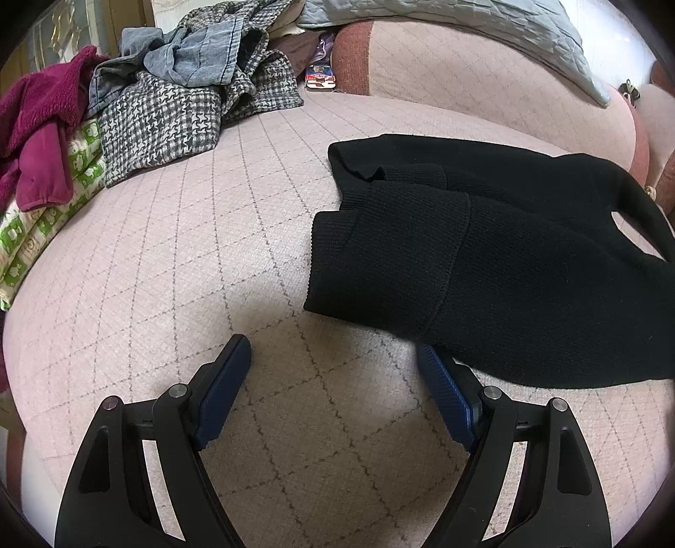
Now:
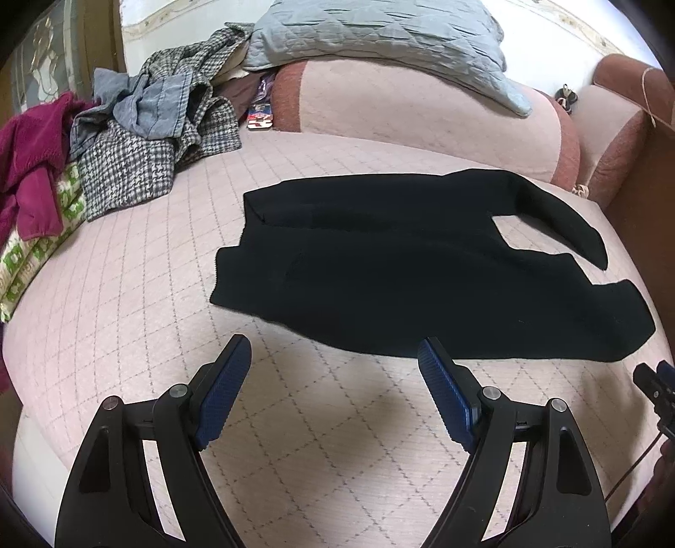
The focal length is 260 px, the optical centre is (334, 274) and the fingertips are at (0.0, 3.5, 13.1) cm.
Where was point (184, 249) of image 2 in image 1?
[240, 217]
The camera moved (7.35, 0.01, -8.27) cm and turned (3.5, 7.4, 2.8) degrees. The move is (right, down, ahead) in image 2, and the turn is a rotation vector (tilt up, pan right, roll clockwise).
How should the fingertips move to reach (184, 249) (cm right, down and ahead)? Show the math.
In image 1: (240, 217)
Lens distortion: too large to triangulate
Depth by eye ≈ 25.0 cm
Right of the camera ≈ -16.5 cm
Down from the camera ≈ -2.8 cm
Offset = (right, down, depth) - fingertips = (-16.5, -2.8, 25.0) - (0.0, 3.5, 13.1) = (-16.5, -6.3, 11.9) cm
Would the fingertips close on that exact spot? no
